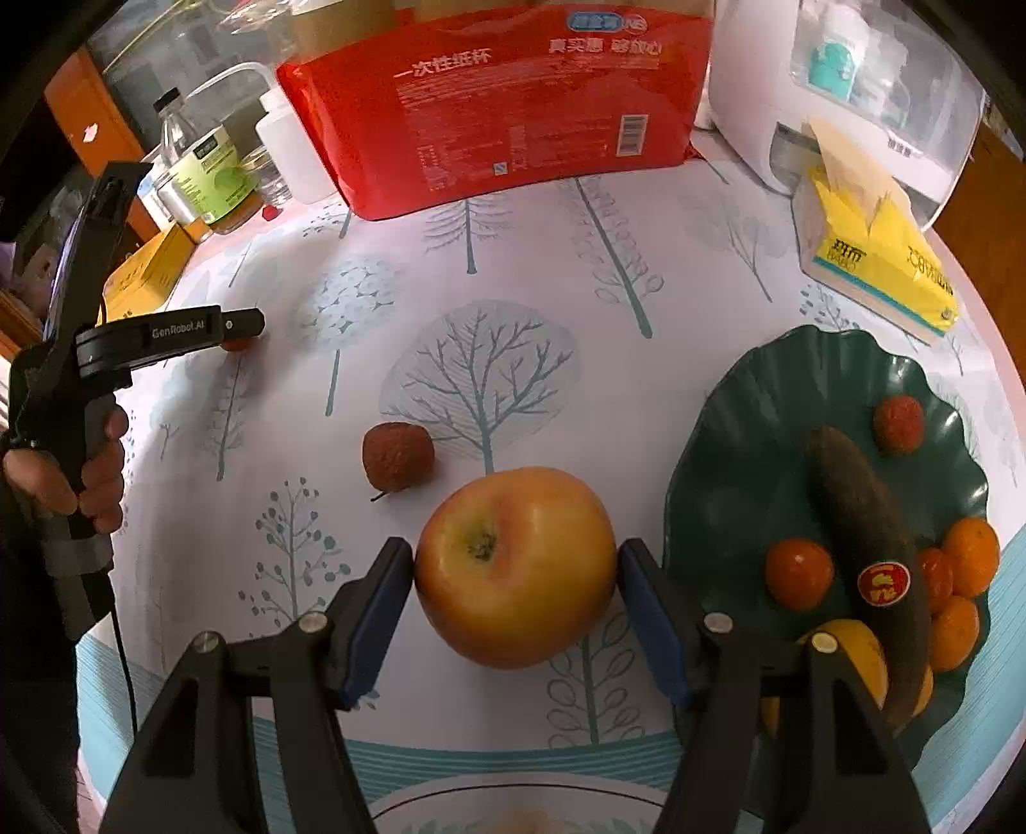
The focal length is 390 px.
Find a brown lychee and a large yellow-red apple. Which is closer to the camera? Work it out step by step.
Brown lychee: pixel (398, 457), depth ≈ 14.8 cm
Large yellow-red apple: pixel (516, 565), depth ≈ 9.8 cm
Compare the depths: 9.8 < 14.8
Closer to the camera: large yellow-red apple
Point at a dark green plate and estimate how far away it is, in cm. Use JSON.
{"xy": [738, 449], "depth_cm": 14.4}
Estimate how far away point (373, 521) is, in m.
0.166
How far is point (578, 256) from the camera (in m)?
0.213
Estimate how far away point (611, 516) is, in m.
0.156
